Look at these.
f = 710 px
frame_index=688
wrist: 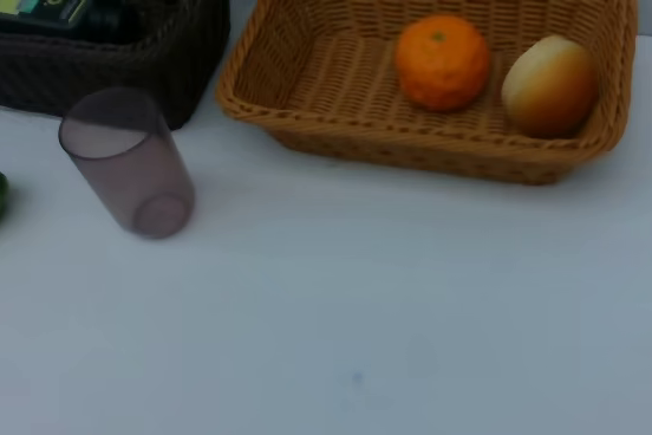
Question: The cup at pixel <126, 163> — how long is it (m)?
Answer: 0.11 m.

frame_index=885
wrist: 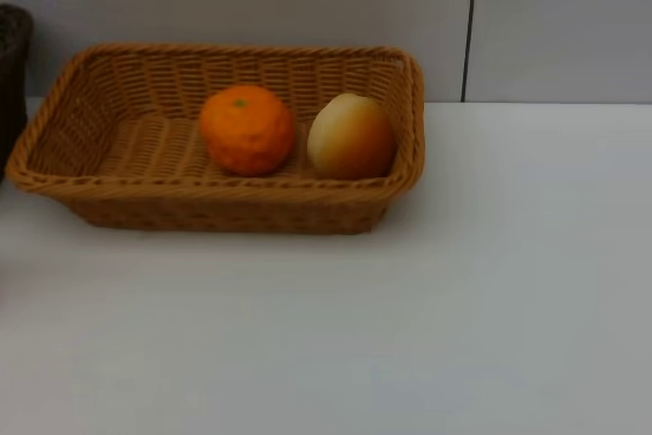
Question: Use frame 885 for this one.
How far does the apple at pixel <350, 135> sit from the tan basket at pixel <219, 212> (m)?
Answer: 0.11 m.

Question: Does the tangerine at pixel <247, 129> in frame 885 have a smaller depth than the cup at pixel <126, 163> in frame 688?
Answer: No.

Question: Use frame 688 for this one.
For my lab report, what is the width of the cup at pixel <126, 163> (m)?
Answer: 0.06 m.

